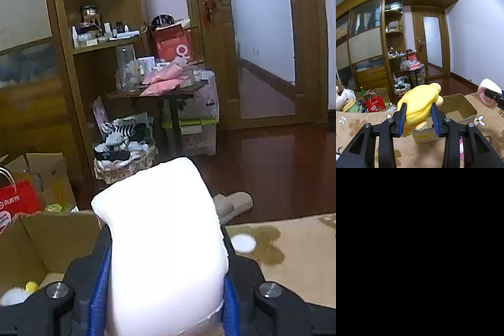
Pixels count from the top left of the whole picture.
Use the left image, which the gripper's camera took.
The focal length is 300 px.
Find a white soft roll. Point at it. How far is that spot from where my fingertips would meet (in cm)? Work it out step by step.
Where the fingertips would meet: pixel (166, 239), depth ≈ 12.9 cm
White soft roll: pixel (165, 262), depth ≈ 9.3 cm
Forward = object depth - fingertip depth = 9.3 - 12.9 = -3.6 cm
Right of the fingertips ≈ -0.1 cm
Down from the fingertips ≈ -0.2 cm
Distance = √(forward² + right² + down²) = √((-3.6)² + (-0.1)² + (-0.2)²) = 3.6 cm
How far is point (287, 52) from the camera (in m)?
1.78
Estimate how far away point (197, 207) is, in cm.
10.7
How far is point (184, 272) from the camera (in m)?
0.09
